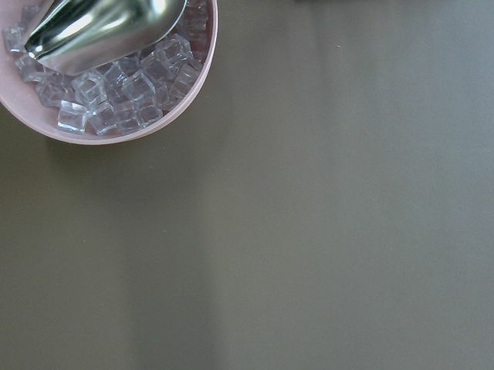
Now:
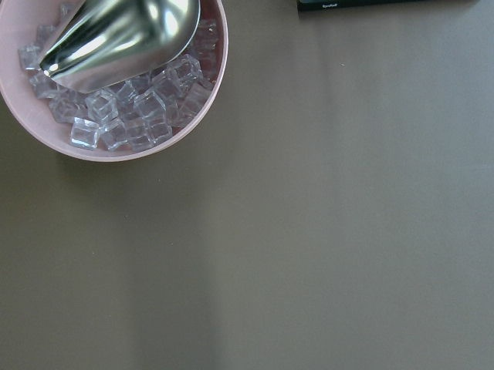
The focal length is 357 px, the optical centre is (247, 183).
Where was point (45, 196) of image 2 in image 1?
[35, 183]
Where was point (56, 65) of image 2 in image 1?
[41, 46]
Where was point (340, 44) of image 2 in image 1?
[335, 25]
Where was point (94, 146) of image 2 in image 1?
[82, 130]
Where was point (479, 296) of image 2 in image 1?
[478, 283]
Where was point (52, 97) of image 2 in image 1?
[39, 80]
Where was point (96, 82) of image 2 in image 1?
[82, 63]
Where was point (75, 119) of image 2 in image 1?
[62, 102]
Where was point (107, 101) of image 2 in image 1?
[95, 83]
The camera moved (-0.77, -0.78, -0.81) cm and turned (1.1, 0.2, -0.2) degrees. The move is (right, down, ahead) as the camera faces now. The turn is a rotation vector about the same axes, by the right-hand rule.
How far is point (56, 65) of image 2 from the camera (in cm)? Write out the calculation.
In image 1: (41, 46)
Lens distortion: small
Without the rotation = (41, 46) rotated by (-1.1, -0.2, 0.2) degrees = (41, 53)
Disparity in x = 41 - 56 = -15 px
Pixels from centre = 41 - 247 = -206 px
Depth = (focal length * move right - pixels from centre * move ahead) / disparity = (357 * (-0.77) - (-206) * (-0.81)) / (-15) = (-274.89 - 166.86) / (-15) = -441.75 / (-15) = 29.4 cm
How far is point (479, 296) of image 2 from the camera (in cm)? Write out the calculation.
In image 1: (478, 283)
Lens distortion: small
Without the rotation = (478, 283) rotated by (-1.1, -0.2, 0.2) degrees = (477, 291)
Disparity in y = 291 - 296 = -5 px, too small to triangulate
Depth ~ 37.6 cm
